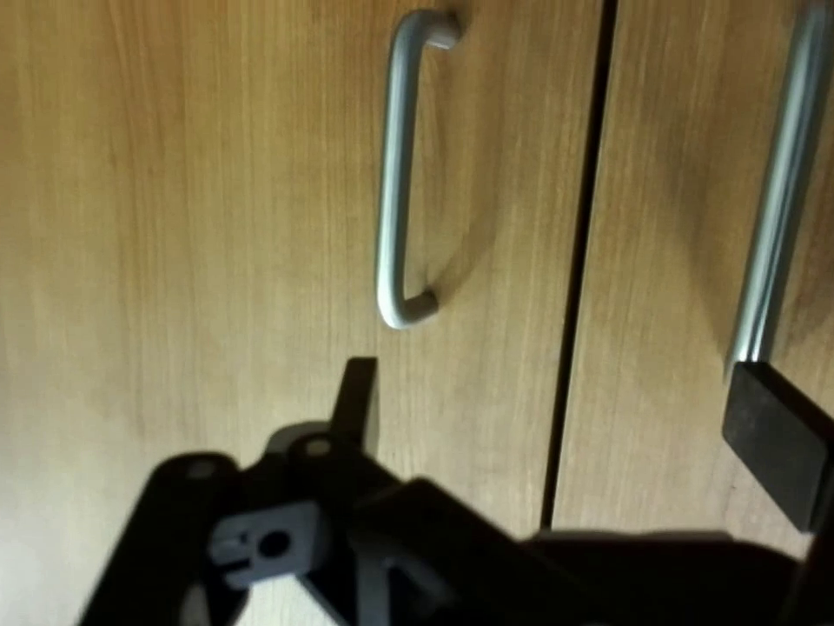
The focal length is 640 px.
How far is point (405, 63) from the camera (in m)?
0.19
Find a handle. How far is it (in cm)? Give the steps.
Pixel: (784, 182)
Opposite edges: (765, 180), (806, 188)
Span in pixels = √((806 - 765)² + (188 - 180)²) = 42 px
Actual span ≈ 1.0 cm
Distance from the camera = focal length · actual span / span in pixels = 640 · 1.0 / 42 = 15.2 cm
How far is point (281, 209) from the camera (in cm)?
25.6
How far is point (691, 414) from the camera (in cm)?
20.8
